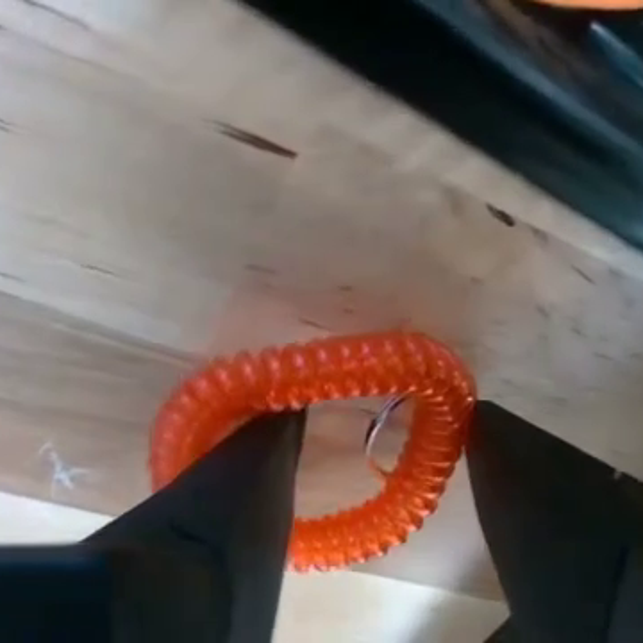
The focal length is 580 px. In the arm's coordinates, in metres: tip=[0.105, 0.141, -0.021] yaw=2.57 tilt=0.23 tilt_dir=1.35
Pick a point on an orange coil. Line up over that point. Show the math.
Orange coil: at (392, 363)
Spot straight below the gripper: (391, 419)
Gap right in the picture ≈ -0.002 m
Gap up in the picture ≈ 0.019 m
Picture right, in the arm's axes = (cos(yaw), sin(yaw)) = (cos(2.57), sin(2.57)) = (-0.841, 0.541)
Picture up, in the arm's axes = (-sin(yaw), cos(yaw)) = (-0.541, -0.841)
Move = gap right * picture right + gap up * picture up = -0.002 * (-0.841, 0.541) + 0.019 * (-0.541, -0.841) = (-0.009, -0.017) m
Target = tip + move = (0.105, 0.141) + (-0.009, -0.017) = (0.096, 0.124) m
Distance to move = sqrt((-0.009)^2 + (-0.017)^2) = 0.019 m
Lined up before the move (within 0.02 m)? 0.019 < 0.02, so yes
